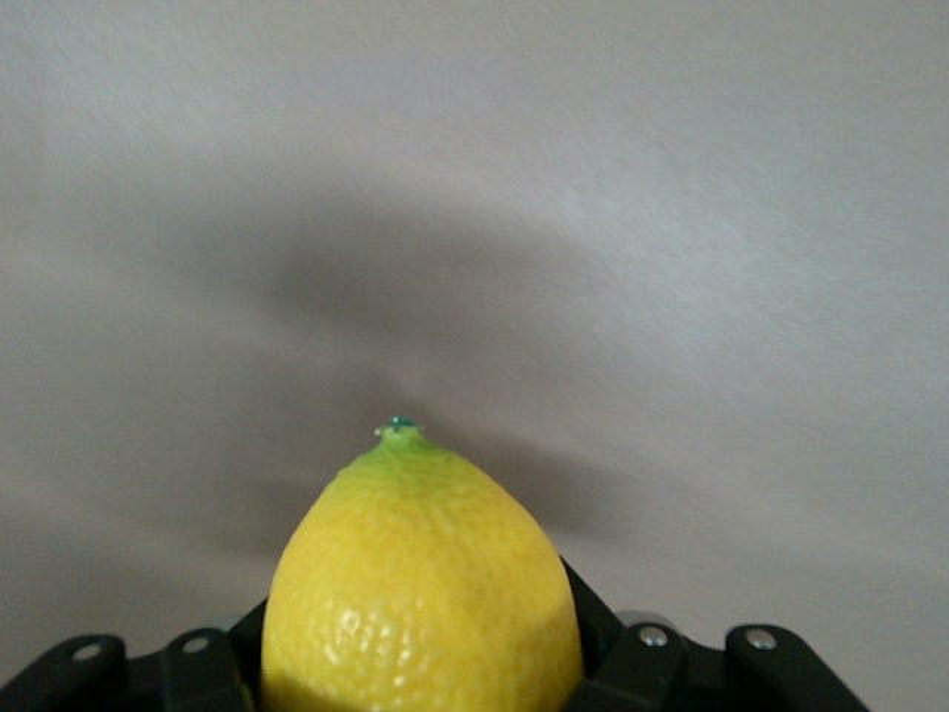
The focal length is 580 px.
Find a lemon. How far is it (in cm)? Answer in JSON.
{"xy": [420, 600], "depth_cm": 10.1}
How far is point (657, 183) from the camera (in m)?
0.179
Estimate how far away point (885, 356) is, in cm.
18.3
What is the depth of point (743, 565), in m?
0.201
